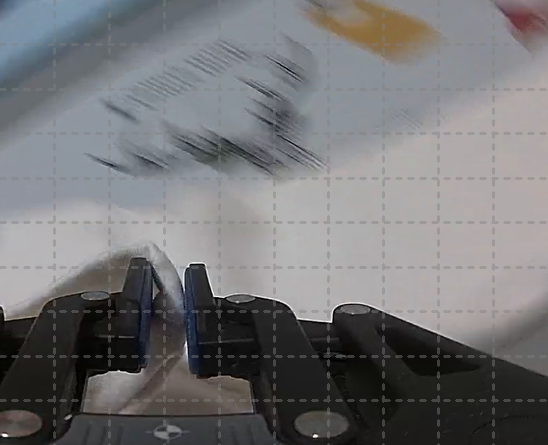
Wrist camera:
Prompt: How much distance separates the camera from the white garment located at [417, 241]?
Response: The white garment located at [417, 241] sits about 0.266 m away.

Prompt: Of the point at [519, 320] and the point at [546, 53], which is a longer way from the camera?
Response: The point at [546, 53] is farther.

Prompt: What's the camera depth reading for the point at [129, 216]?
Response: Depth: 0.316 m.

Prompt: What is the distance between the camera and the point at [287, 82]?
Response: Around 0.375 m.

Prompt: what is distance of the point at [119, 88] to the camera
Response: Close to 0.419 m.

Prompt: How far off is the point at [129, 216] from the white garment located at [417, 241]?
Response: 0.173 m

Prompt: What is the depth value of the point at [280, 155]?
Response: 0.328 m.

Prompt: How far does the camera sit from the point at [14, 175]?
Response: Roughly 0.369 m.

